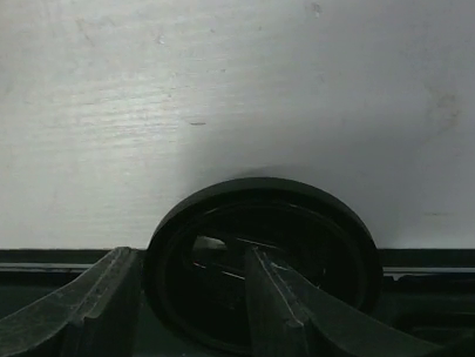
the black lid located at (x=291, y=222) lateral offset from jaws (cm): 3.7 to the right
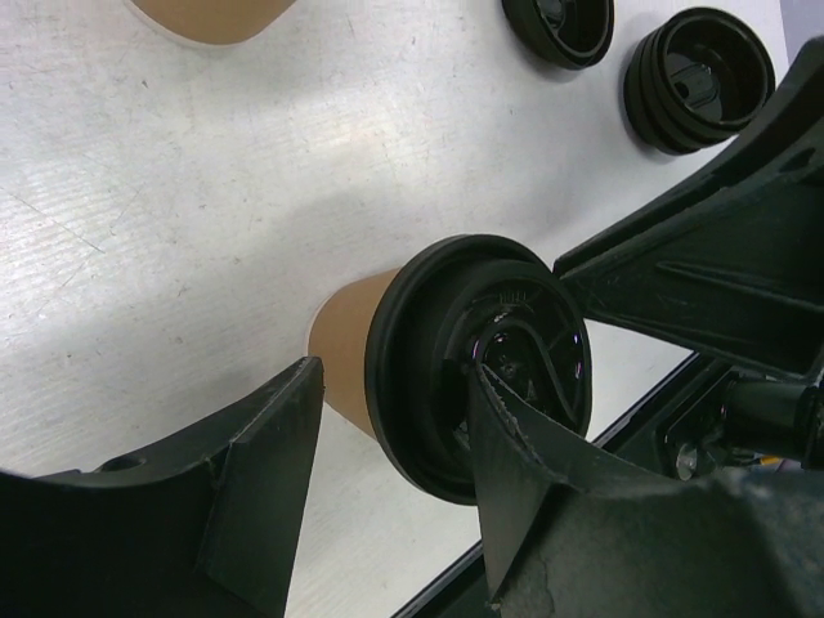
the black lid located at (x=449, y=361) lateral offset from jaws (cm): 1.7 to the right
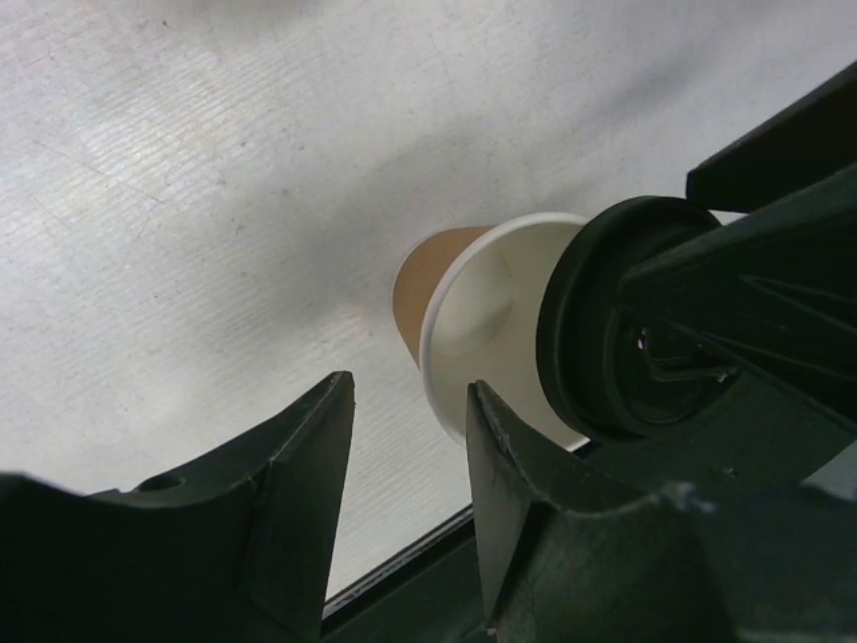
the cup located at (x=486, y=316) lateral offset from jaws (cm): 3.5 to the right
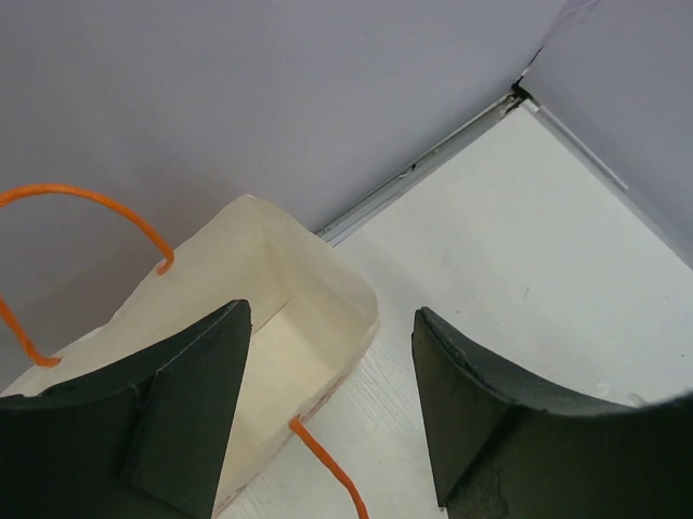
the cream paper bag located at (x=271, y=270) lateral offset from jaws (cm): 6.3 to the left
